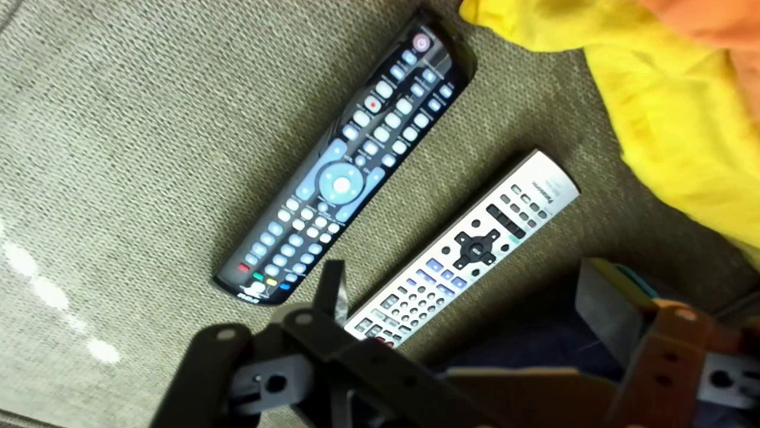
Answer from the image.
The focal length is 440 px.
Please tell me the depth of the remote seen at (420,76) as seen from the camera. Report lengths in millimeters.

227 millimeters

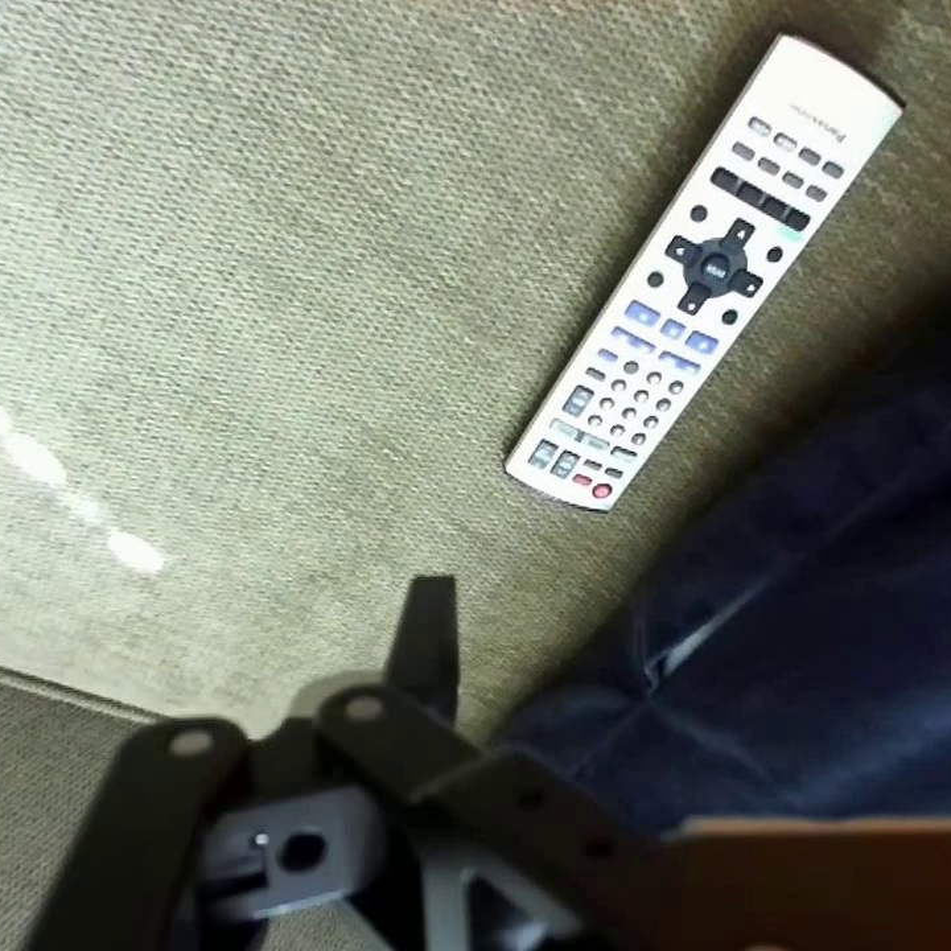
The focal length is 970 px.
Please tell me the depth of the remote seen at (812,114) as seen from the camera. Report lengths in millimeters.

314 millimeters

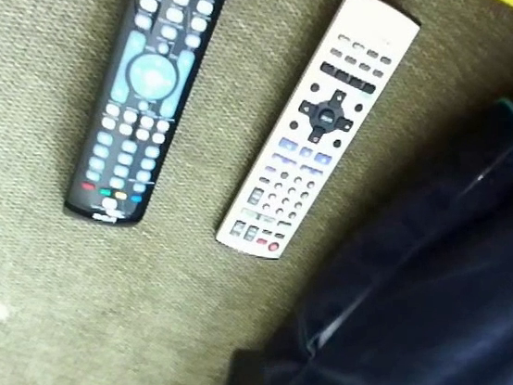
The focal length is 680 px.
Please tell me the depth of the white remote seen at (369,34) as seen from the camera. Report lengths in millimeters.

400 millimeters

